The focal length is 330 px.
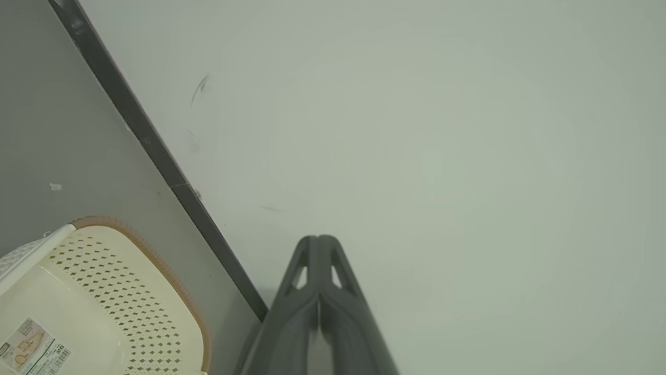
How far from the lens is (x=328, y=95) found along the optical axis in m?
0.52

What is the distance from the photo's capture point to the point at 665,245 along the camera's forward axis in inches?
21.24

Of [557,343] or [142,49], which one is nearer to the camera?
[142,49]

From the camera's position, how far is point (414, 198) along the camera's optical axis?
2.003 ft

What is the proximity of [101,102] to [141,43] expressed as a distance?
0.399 feet

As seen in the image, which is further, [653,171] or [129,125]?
[129,125]

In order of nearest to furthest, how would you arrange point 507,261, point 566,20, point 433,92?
1. point 566,20
2. point 433,92
3. point 507,261

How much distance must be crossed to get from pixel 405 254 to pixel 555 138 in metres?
0.34

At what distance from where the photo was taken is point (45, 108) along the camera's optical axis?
446 millimetres

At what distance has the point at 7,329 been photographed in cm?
35.3

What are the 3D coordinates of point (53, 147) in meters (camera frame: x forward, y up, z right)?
(0.449, 0.057, -0.394)

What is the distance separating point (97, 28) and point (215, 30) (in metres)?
0.20

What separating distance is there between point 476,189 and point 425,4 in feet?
0.99

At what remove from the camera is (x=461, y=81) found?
0.48m

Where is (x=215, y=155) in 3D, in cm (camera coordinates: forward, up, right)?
(62.4, 6.0, -22.1)

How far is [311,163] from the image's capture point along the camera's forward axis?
60.4 centimetres

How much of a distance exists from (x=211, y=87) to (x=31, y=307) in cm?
39.1

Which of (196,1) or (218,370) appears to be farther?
(218,370)

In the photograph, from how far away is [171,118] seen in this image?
590 millimetres

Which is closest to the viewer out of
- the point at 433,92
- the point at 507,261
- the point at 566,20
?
the point at 566,20

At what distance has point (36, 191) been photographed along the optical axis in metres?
0.41

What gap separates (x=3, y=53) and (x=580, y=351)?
114.0 centimetres

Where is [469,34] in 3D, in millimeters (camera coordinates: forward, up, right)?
(439, 198, 178)
